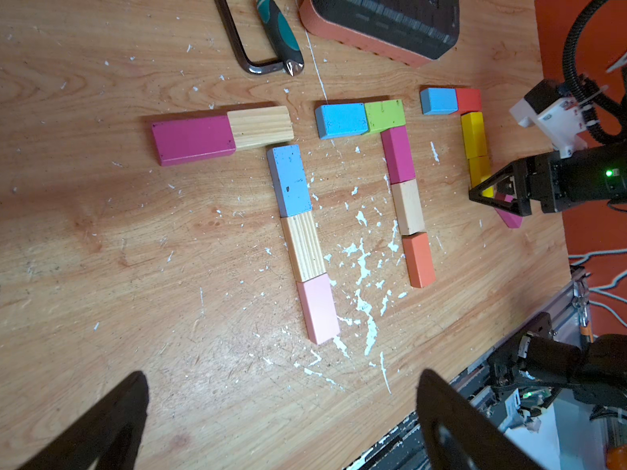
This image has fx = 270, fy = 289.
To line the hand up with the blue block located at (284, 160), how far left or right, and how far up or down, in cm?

right by 0.3 and up by 3.1

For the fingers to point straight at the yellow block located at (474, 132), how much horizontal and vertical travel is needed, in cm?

right by 27.9 and up by 3.3

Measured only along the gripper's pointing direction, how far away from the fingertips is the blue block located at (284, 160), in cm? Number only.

18.6

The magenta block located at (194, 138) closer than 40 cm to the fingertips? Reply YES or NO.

YES

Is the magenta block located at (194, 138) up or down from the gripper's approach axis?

up

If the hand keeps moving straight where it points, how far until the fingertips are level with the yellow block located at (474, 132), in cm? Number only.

34.5

